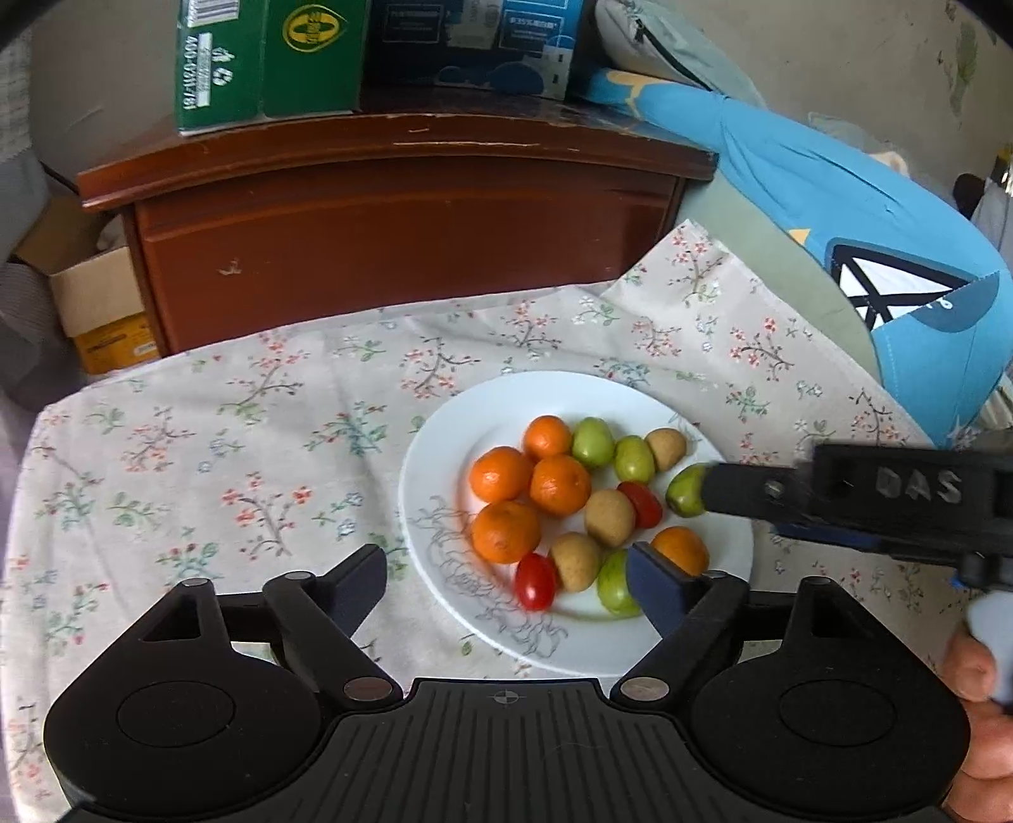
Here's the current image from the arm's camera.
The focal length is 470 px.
[request] To keep the cardboard box seen at (230, 87) in the shot while discarding one half, right or left, which half goes?
1. left
2. right
[reply] 2.
[request] Suppose the cardboard box seen at (230, 87) gets bumped leftward in the photo. Does that move it toward the centre?
1. no
2. yes
[reply] 1.
